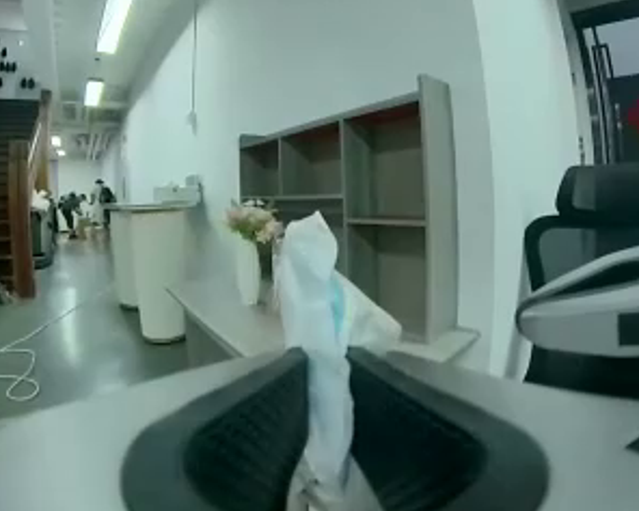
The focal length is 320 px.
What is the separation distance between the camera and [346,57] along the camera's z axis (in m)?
0.91

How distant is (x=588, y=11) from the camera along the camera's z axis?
1.96 meters

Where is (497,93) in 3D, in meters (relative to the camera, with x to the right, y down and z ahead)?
(0.436, -0.377, 0.661)

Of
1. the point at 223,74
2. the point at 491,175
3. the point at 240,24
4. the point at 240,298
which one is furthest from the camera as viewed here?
the point at 223,74

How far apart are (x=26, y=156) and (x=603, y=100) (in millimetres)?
5187

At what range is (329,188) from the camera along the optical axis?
107.3 cm

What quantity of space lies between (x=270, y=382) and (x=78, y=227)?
16.681ft

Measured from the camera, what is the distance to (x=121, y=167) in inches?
152.06

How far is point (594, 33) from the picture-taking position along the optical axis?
82.08 inches

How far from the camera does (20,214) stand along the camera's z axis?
2127mm

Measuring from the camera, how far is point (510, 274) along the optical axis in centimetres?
75.8

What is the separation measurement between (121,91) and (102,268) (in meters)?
2.41

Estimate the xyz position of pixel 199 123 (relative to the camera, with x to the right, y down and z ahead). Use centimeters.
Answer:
(-78.2, -82.9, 190.5)

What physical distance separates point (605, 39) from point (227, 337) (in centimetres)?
389.4

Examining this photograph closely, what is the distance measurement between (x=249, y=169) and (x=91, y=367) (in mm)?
1201

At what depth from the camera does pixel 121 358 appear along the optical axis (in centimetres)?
148.7

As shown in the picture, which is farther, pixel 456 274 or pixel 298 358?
pixel 456 274

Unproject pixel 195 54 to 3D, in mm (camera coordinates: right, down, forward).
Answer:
(-869, -1347, 1870)

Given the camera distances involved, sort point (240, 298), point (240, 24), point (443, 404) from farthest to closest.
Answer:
1. point (240, 24)
2. point (240, 298)
3. point (443, 404)

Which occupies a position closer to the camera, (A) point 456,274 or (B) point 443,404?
(B) point 443,404

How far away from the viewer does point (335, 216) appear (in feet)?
3.48

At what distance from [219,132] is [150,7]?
74.05 inches

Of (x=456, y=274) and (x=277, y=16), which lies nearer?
(x=456, y=274)
